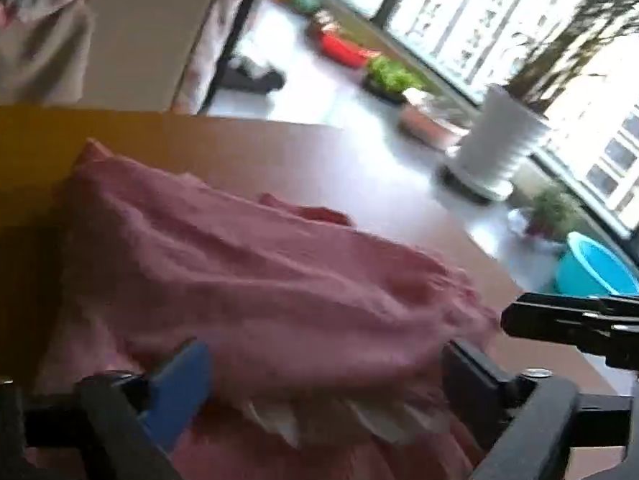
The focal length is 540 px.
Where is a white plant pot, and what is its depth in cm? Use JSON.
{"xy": [504, 133], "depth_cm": 201.2}
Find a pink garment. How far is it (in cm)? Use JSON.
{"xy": [313, 312], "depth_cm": 24.8}
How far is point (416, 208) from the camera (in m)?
0.520
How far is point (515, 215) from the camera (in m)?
2.156
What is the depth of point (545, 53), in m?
1.942
